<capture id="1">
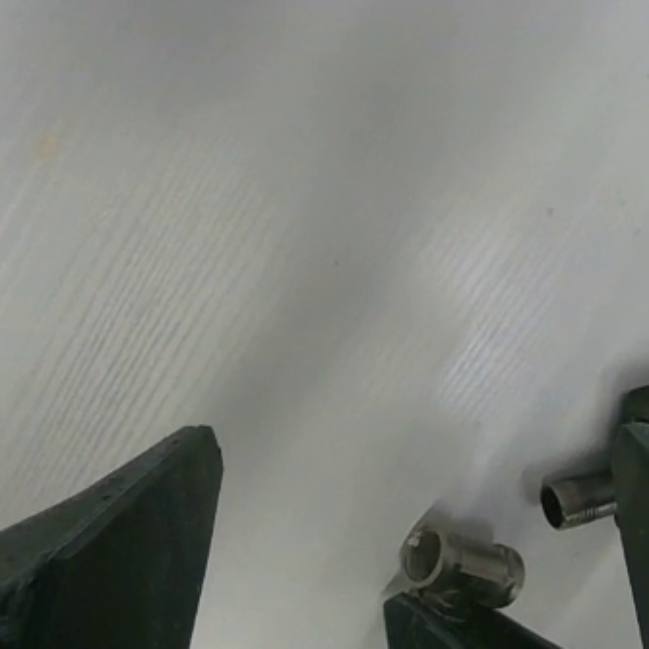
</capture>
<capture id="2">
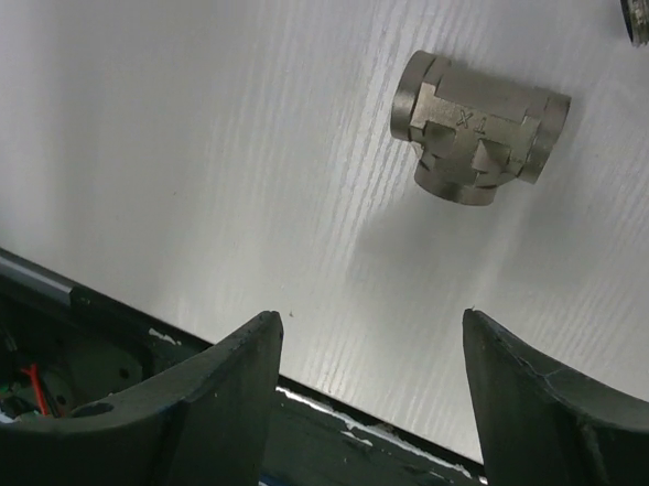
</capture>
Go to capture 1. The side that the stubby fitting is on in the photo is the right.
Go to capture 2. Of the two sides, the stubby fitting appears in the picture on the right.
